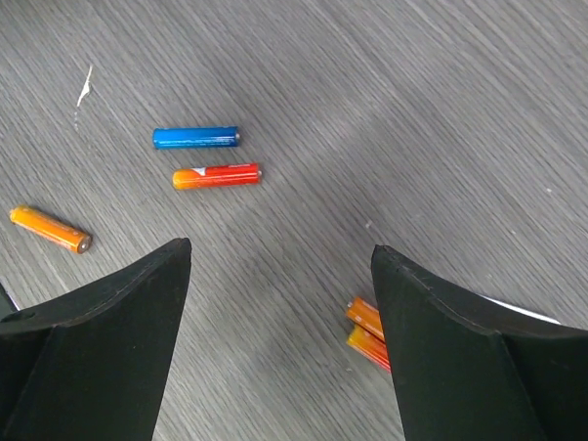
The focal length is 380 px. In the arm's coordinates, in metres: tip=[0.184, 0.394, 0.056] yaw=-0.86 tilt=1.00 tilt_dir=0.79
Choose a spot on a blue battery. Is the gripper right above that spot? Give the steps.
Blue battery: pixel (210, 137)
Where the gripper would land: (290, 252)
Offset right in the image: about -0.039 m
Offset up in the image: about 0.056 m
Image right, in the arm's axes = (cos(yaw), sin(yaw)) = (cos(-0.86), sin(-0.86)) = (0.652, -0.758)
Image up, in the arm's axes = (-sin(yaw), cos(yaw)) = (0.758, 0.652)
Move = offset right * image right + offset up * image up = -0.039 * (0.652, -0.758) + 0.056 * (0.758, 0.652) = (0.017, 0.066) m
Target = tip + move = (0.184, 0.394) + (0.017, 0.066) = (0.201, 0.460) m
Length of the move = sqrt(0.017^2 + 0.066^2) = 0.068 m
Lined up (within 0.02 m)? 0.068 >= 0.02, so no
